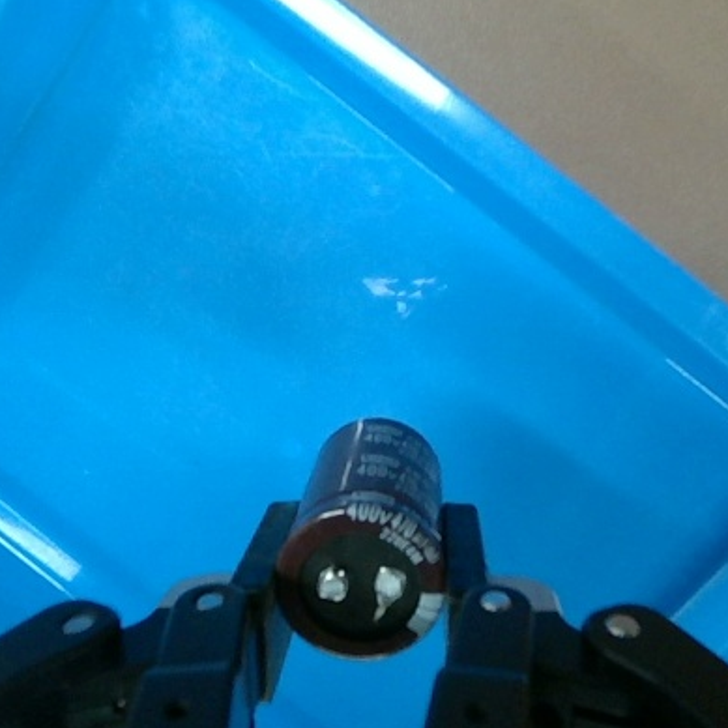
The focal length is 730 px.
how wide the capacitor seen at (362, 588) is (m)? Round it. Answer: ~0.03 m
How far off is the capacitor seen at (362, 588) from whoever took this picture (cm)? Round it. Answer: ~12 cm
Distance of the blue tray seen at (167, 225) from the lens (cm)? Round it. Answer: ~25 cm
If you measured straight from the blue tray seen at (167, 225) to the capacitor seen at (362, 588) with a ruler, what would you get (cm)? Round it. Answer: ~17 cm
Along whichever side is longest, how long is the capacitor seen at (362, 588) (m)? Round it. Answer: ~0.05 m
